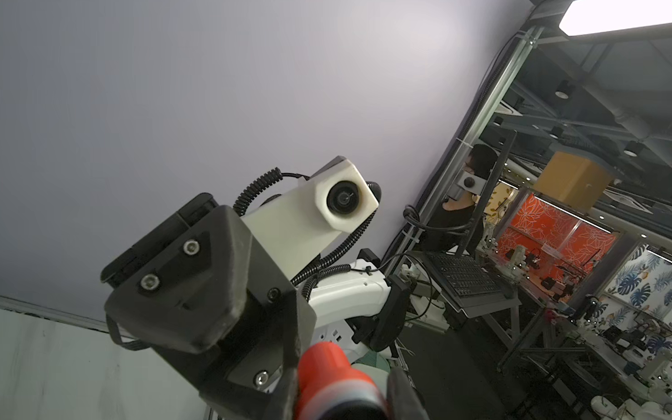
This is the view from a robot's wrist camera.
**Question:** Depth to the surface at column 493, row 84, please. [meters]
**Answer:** 0.643

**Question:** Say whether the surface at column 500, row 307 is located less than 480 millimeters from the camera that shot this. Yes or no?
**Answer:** No

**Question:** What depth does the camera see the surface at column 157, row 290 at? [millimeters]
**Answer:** 140

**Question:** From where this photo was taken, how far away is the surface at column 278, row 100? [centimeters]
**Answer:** 59.8

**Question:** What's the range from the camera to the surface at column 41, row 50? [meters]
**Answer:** 0.512

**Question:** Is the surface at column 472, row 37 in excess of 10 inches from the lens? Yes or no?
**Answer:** Yes

